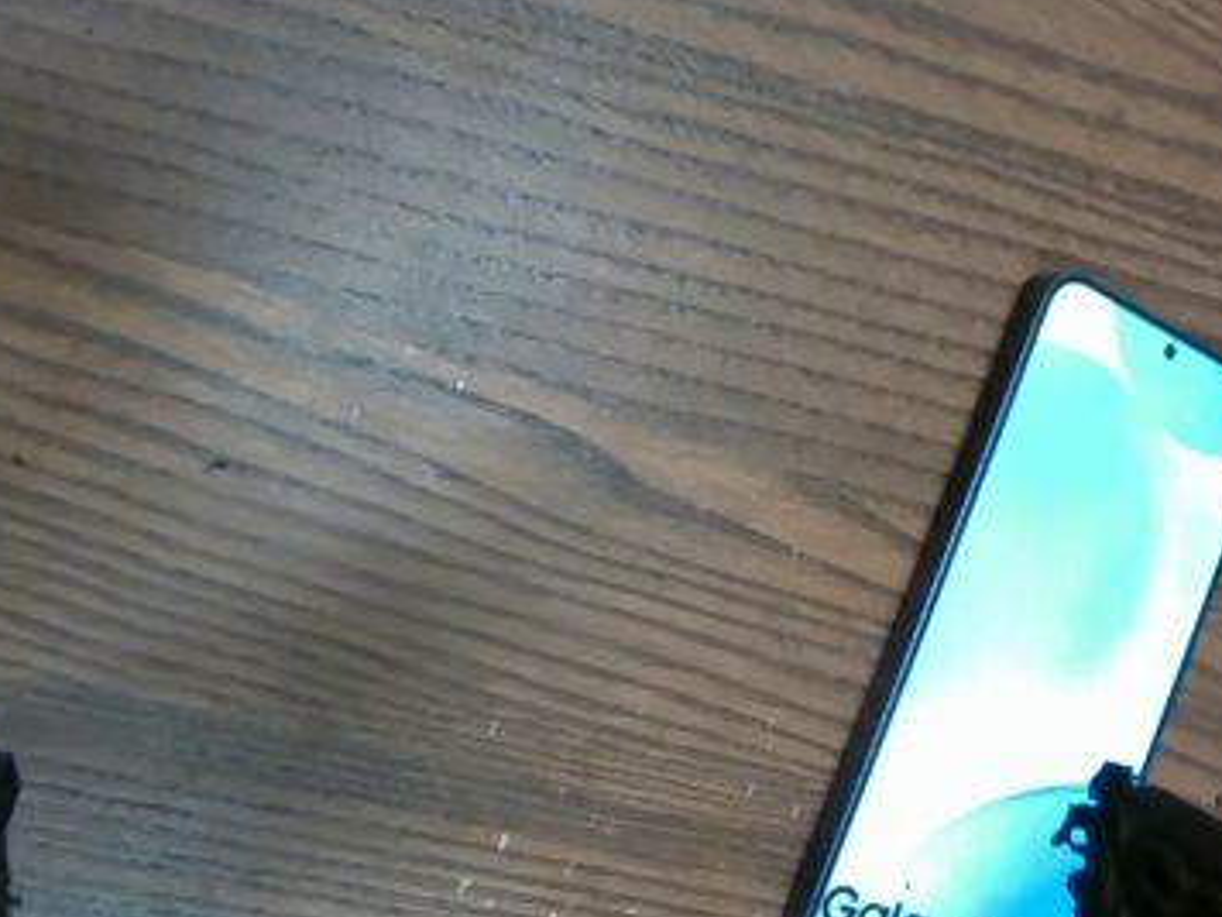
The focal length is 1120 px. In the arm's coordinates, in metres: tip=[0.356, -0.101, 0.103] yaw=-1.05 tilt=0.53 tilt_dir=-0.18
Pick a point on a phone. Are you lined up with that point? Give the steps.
Phone: at (1021, 695)
Going straight down, the gripper lands at: (337, 590)
Gap right in the picture ≈ 0.147 m
Gap up in the picture ≈ -0.030 m
Picture right, in the arm's axes = (cos(yaw), sin(yaw)) = (cos(-1.05), sin(-1.05)) = (0.498, -0.867)
Picture up, in the arm's axes = (-sin(yaw), cos(yaw)) = (0.867, 0.498)
Move = gap right * picture right + gap up * picture up = 0.147 * (0.498, -0.867) + (-0.030) * (0.867, 0.498) = (0.047, -0.142) m
New position = tip + move = (0.356, -0.101) + (0.047, -0.142) = (0.403, -0.243) m
Length of the move = sqrt(0.047^2 + (-0.142)^2) = 0.150 m
Lined up (within 0.02 m)? 0.150 >= 0.02, so no
